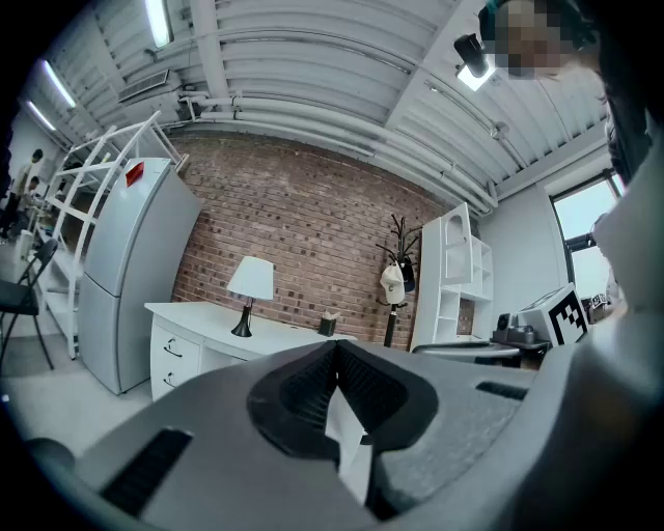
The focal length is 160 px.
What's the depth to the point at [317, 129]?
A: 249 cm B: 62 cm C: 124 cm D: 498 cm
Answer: C
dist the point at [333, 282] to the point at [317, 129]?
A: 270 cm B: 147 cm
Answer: B
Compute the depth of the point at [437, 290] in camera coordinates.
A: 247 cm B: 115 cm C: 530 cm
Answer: B
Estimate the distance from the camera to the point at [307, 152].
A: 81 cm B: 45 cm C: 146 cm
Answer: C
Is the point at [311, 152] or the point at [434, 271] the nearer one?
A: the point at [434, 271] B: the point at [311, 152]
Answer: A
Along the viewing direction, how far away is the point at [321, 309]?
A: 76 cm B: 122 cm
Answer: B
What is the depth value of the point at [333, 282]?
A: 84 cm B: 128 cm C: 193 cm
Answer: B
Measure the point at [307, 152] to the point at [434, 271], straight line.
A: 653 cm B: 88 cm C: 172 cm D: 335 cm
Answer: C
